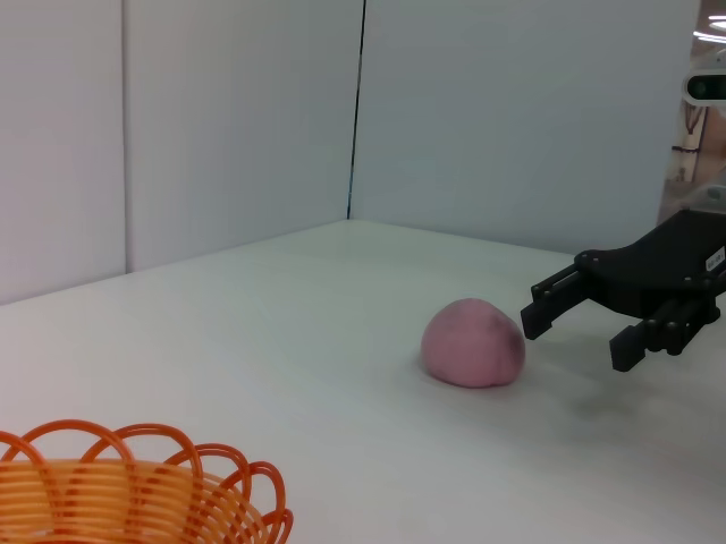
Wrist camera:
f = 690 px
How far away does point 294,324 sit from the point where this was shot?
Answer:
around 50.8 centimetres
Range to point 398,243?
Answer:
around 78.6 centimetres
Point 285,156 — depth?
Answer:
around 74.8 centimetres
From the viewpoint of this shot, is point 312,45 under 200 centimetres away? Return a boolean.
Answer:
true
